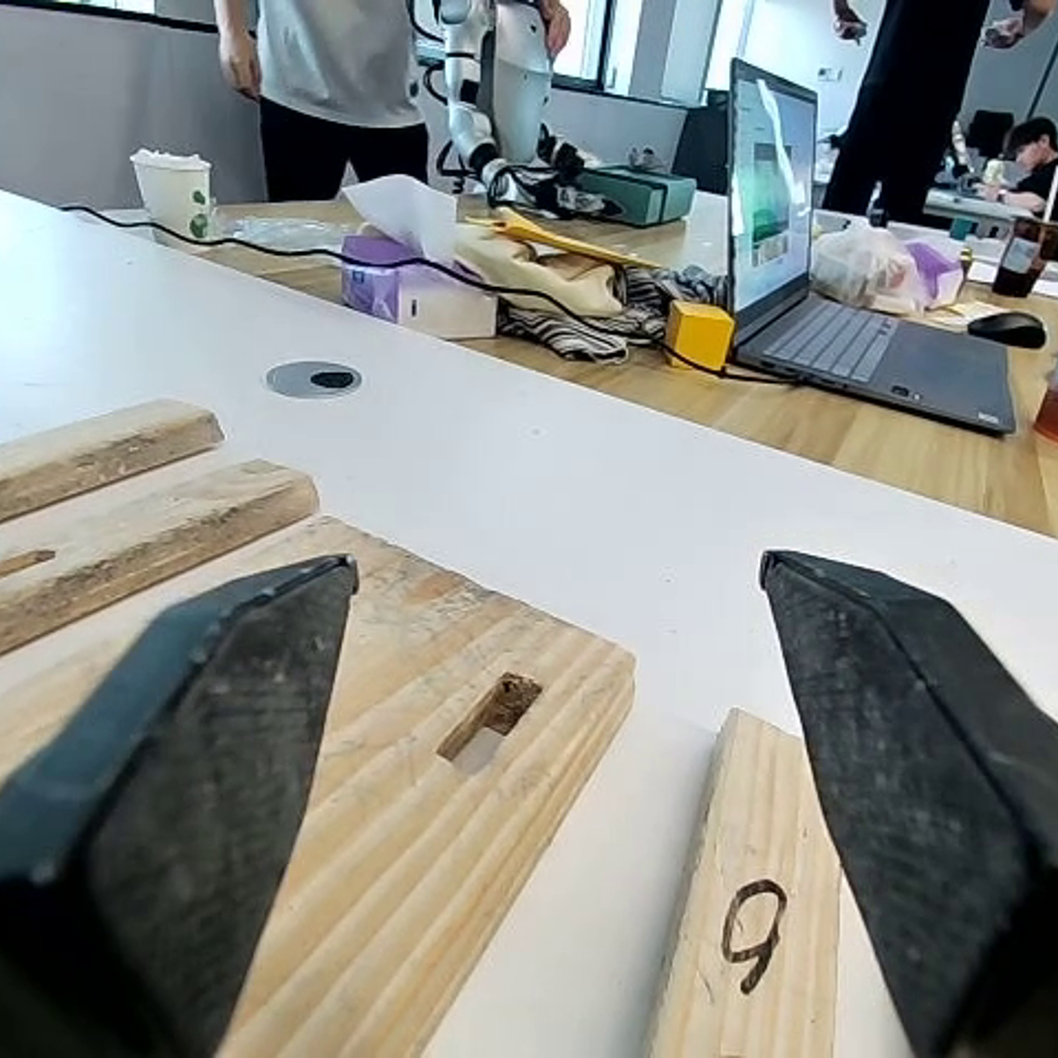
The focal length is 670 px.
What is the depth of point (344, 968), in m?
0.130
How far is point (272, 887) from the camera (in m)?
0.077
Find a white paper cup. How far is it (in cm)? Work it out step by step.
Position in the image: (175, 186)
Edges: (142, 193), (208, 193)
Apparent size = 208 − 142 = 66 px
Real size ≈ 7.2 cm
Depth = focal length × real size / apparent size = 670 × 7.2 / 66 = 73.1 cm
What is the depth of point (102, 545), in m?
0.249
